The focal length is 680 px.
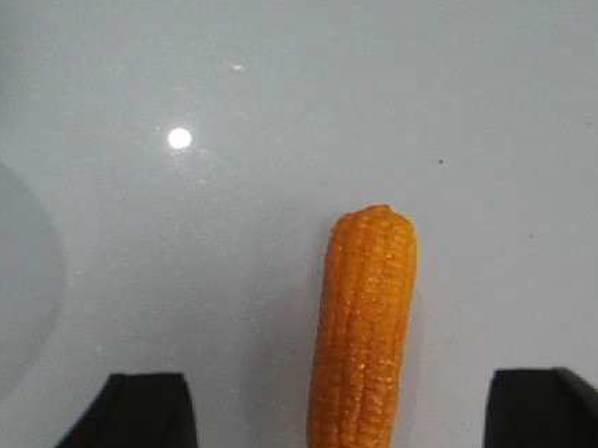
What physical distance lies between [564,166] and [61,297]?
280mm

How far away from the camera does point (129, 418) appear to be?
3.85 inches

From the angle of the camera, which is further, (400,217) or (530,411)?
(400,217)

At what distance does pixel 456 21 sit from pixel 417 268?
169 mm

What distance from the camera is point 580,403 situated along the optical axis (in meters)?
0.097

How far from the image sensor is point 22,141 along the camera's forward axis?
0.376 meters

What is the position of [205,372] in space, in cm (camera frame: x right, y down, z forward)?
(-4.5, 7.2, 33.0)

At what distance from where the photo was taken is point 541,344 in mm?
341

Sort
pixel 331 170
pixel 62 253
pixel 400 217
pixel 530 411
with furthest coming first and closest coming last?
pixel 331 170, pixel 62 253, pixel 400 217, pixel 530 411

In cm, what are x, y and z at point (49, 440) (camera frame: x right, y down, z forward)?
(-11.3, 9.9, 31.5)

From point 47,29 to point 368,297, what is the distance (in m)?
0.254

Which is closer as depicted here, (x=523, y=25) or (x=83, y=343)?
(x=83, y=343)

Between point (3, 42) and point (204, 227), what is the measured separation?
0.166 meters

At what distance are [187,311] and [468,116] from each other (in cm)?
19.5

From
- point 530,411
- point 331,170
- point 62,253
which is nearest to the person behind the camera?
point 530,411

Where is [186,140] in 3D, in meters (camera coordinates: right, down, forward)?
(-0.062, -0.046, 0.382)

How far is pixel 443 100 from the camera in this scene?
40.1cm

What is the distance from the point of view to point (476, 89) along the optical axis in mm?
405

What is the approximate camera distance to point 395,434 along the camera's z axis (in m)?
0.321

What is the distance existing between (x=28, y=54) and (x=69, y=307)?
15.7 centimetres

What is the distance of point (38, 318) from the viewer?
337 mm

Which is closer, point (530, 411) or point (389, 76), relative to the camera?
point (530, 411)

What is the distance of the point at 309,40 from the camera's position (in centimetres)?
41.4
